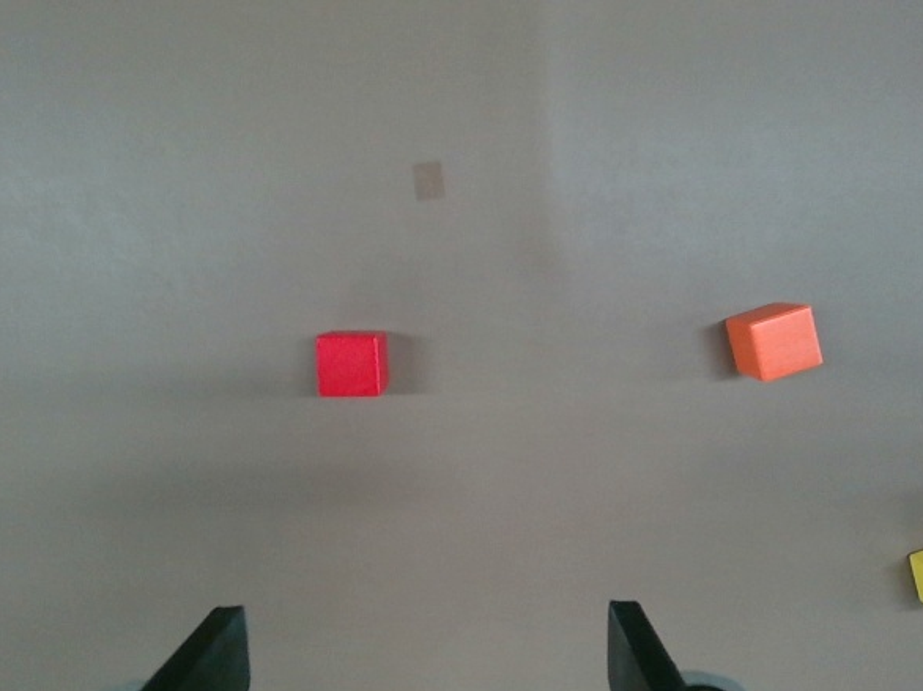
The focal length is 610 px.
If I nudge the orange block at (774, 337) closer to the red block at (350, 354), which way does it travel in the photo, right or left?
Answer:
left
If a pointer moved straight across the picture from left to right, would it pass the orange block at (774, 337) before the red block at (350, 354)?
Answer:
no
